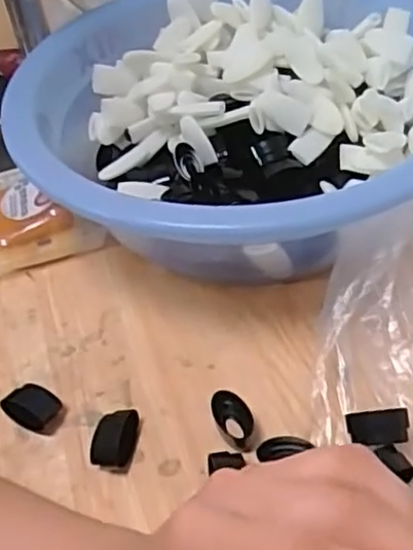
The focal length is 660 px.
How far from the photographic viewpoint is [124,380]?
43.8 cm

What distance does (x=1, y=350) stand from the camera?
1.522 ft

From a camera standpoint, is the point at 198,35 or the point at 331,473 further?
the point at 198,35

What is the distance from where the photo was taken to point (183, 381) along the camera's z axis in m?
0.430

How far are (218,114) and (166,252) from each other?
0.462 ft

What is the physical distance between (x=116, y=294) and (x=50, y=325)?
4.9 cm

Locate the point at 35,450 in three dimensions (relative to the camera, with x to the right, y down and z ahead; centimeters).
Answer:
(-9.9, 10.1, 41.2)

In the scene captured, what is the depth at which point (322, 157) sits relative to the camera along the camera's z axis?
504 millimetres

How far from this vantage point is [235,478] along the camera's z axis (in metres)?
0.229

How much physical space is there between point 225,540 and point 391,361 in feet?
0.750

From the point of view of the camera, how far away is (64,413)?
424 mm

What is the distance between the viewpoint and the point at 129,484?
0.393m

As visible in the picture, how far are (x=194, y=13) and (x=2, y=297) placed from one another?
296mm

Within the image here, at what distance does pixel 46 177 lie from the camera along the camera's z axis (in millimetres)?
410

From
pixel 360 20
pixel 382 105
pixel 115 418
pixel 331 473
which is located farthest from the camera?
pixel 360 20

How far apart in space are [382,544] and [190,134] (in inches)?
14.81

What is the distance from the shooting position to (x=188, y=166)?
1.736 feet

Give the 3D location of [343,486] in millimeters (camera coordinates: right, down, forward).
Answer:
(44, 66, 216)

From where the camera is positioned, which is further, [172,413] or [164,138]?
[164,138]

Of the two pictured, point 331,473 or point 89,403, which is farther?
point 89,403

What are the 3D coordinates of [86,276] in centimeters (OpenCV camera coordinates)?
(-8.9, -0.1, 50.5)

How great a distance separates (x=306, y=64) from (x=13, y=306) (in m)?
0.298

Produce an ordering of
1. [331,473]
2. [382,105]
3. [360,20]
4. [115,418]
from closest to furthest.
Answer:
[331,473], [115,418], [382,105], [360,20]
